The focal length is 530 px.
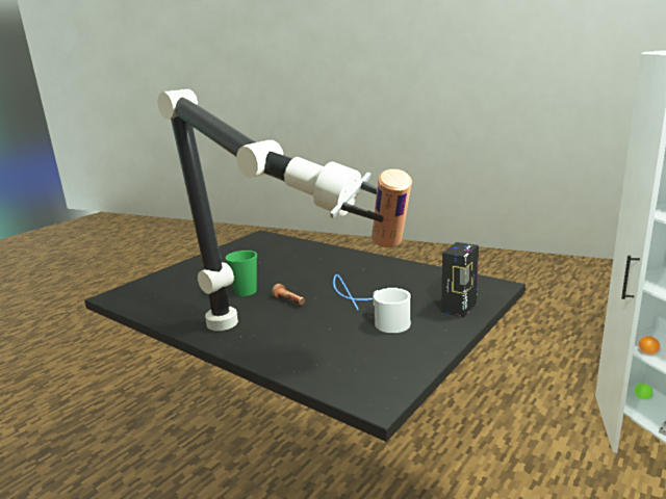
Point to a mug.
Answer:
[391,313]

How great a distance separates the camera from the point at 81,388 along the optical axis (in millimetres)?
2468

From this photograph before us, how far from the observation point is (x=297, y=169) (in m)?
0.924

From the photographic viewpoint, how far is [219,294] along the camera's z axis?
1288mm

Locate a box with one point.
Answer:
(459, 279)

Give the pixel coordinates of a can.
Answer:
(390, 207)

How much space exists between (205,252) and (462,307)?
0.633 m

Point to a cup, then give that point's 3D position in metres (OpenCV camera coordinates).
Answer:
(244,271), at (-0.245, 0.062, 1.460)

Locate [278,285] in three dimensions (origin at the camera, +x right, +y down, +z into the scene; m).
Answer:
(-0.150, 0.099, 1.456)

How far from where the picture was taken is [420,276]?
1552 millimetres

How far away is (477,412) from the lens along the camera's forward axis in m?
2.139

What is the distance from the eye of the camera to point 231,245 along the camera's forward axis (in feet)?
6.249

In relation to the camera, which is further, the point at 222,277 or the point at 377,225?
the point at 222,277

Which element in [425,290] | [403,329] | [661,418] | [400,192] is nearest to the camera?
[400,192]

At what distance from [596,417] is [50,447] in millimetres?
2146

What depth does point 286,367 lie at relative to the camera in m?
1.137

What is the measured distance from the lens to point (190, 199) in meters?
1.222

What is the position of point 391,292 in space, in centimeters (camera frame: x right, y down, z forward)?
(14.4, 10.6, 130.3)

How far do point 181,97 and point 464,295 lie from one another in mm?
795

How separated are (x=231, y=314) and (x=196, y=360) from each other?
1449 millimetres

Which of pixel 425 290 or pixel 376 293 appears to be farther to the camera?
pixel 425 290
